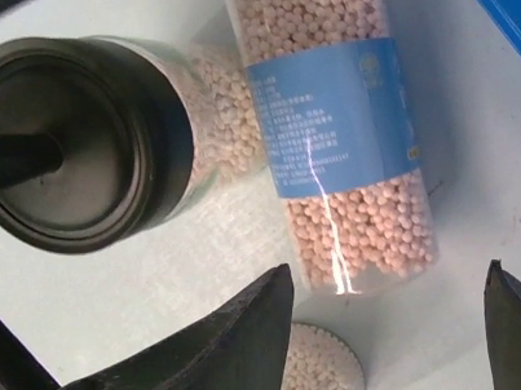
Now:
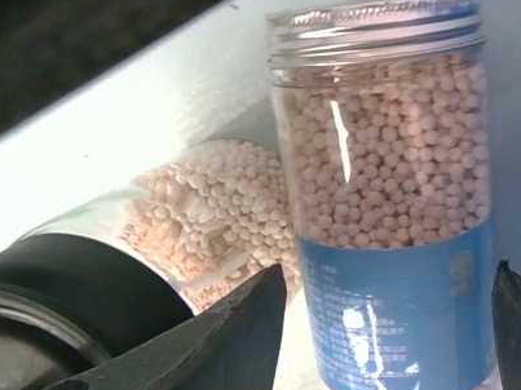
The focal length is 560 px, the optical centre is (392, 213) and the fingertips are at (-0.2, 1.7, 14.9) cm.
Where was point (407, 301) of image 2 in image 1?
[331, 92]
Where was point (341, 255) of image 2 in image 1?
[276, 64]
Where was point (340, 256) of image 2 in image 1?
[276, 65]
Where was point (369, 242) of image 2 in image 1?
[295, 49]
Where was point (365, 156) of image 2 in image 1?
out of view
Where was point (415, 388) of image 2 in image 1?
[348, 172]
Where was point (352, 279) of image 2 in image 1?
[287, 83]
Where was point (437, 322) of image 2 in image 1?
[356, 107]
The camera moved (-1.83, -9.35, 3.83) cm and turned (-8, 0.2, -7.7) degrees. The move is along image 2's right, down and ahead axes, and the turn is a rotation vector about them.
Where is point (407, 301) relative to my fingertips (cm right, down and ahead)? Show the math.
Match in image 1: (331, 92)
Lens distortion: small
With the camera's turn undone = (331, 92) rotated by (8, -0.2, 7.7) degrees = (349, 0)
Shift in y = 0 − 301 = -301 px
Pixels from centre = 0 − 213 = -213 px
Depth = (focal length × move down − pixels from centre × move ahead) ÷ shift = (560 × (-9.35) − (-213) × 3.83) ÷ (-301) = (-5236 − (-815.79)) ÷ (-301) = -4420.21 ÷ (-301) = 14.7 cm
Right of the camera = (x − centre x) × depth ÷ focal length = (407 − 392) × 14.7 ÷ 560 = 0.4 cm
Down from the camera = (y − centre y) × depth ÷ focal length = (301 − 213) × 14.7 ÷ 560 = 2.3 cm
From the fingertips = (right, down, depth) − fingertips = (0.4, 2.3, 14.7) − (-0.2, 1.7, 14.9) = (0.6, 0.6, -0.2) cm
Between the fingers? yes
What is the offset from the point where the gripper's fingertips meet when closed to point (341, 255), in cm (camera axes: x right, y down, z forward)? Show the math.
Match in image 1: (276, 64)
Lens distortion: small
With the camera's turn undone = (276, 64) rotated by (8, -0.2, 7.7) degrees = (296, -39)
Shift in y = -39 − 255 = -294 px
Pixels from centre = -39 − 213 = -252 px
Depth = (focal length × move down − pixels from centre × move ahead) ÷ shift = (560 × (-9.35) − (-252) × 3.83) ÷ (-294) = (-5236 − (-965.16)) ÷ (-294) = -4270.84 ÷ (-294) = 14.5 cm
Right of the camera = (x − centre x) × depth ÷ focal length = (341 − 392) × 14.5 ÷ 560 = -1.3 cm
Down from the camera = (y − centre y) × depth ÷ focal length = (255 − 213) × 14.5 ÷ 560 = 1.1 cm
From the fingertips = (right, down, depth) − fingertips = (-1.3, 1.1, 14.5) − (-0.2, 1.7, 14.9) = (-1.1, -0.6, -0.4) cm
Between the fingers? yes
